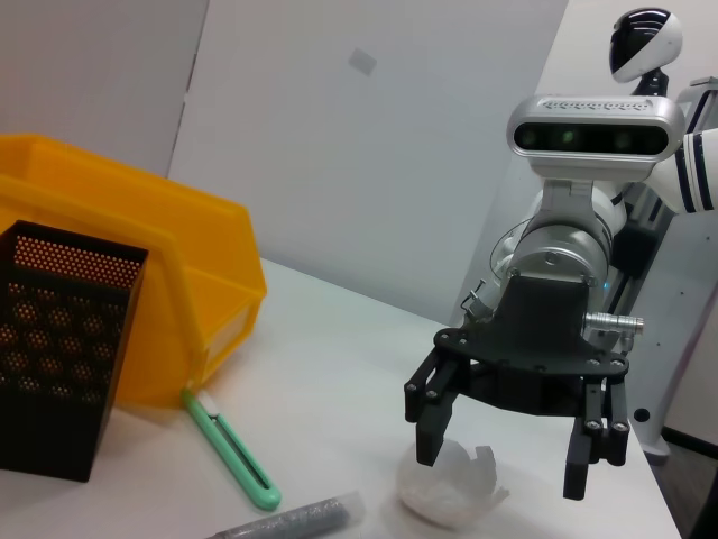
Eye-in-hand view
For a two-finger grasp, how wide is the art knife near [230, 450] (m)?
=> 0.016 m wide.
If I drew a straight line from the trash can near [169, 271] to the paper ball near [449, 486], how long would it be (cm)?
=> Looks like 21.5 cm.
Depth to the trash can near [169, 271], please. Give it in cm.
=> Maybe 40.4 cm.
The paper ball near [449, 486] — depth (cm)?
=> Approximately 42.5 cm.
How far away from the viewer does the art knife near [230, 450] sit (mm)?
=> I'd estimate 411 mm.
